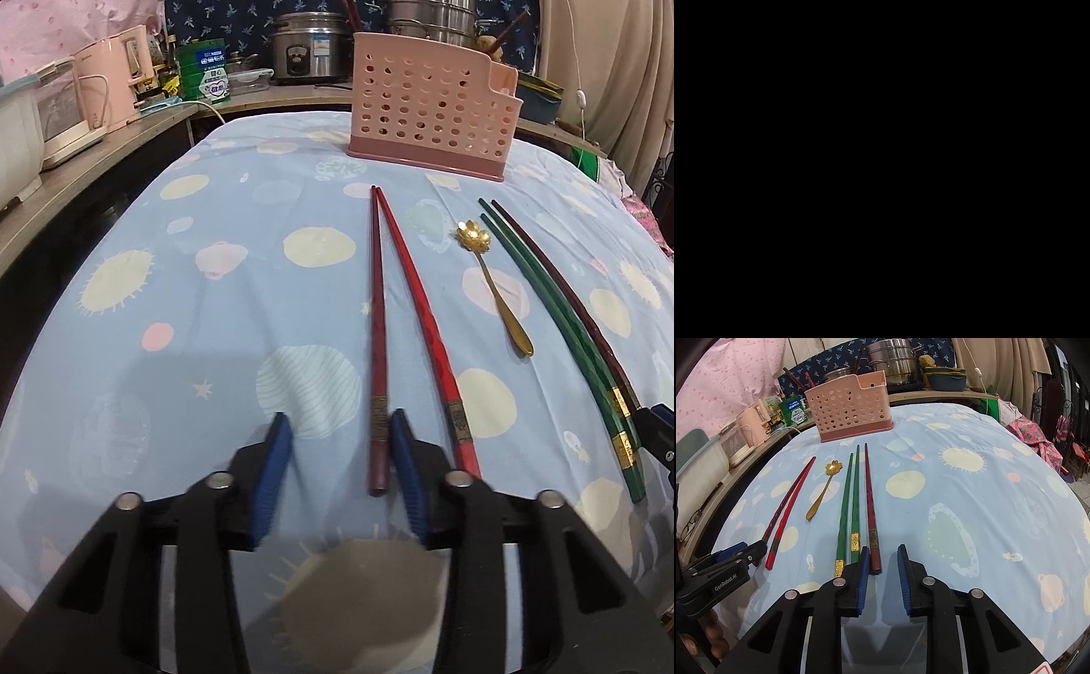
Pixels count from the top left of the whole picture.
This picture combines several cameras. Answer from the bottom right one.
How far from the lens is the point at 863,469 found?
22.0 cm

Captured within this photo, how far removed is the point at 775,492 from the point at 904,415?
1.217 feet

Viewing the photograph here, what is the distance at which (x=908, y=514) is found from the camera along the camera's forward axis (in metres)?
0.150

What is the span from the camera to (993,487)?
0.489ft

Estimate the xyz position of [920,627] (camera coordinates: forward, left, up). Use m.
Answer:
(0.082, -0.024, -0.075)

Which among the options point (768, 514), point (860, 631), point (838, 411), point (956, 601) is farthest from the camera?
point (838, 411)

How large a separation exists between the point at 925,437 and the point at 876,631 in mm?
283

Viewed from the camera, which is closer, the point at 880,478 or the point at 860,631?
the point at 860,631

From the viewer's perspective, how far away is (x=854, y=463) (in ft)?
0.785

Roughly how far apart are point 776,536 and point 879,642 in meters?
0.162

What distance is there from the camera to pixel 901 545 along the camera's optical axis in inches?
4.53

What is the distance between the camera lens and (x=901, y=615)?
91 mm

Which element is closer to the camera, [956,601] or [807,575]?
[956,601]

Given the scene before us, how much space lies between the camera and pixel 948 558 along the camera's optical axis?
0.113 m

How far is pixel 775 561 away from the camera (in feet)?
0.459

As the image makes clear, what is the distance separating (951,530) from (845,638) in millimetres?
120

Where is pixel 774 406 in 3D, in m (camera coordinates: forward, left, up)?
(0.853, 0.881, 0.845)
